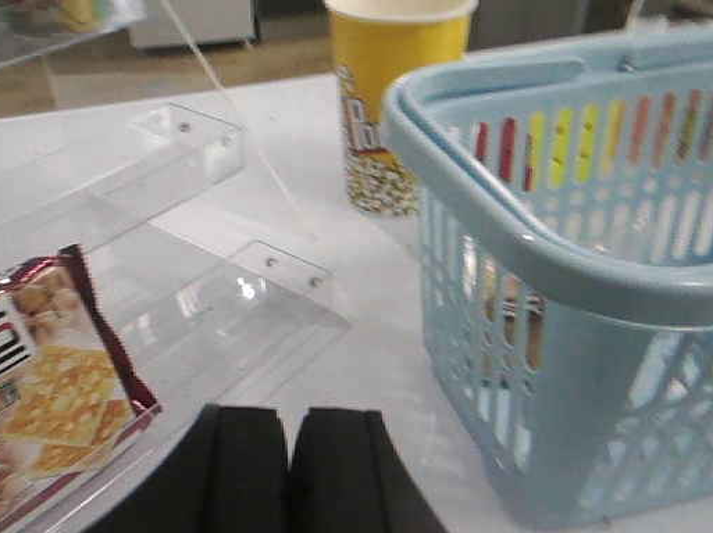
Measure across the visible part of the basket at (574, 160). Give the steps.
Actual span ~ 27.2 cm
Opposite edges: (553, 44), (630, 511)
Span in pixels = sqrt((630 - 553)**2 + (511 - 44)**2) = 473 px
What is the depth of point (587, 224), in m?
0.484
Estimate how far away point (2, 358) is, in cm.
34.1
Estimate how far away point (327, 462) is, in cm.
9.7
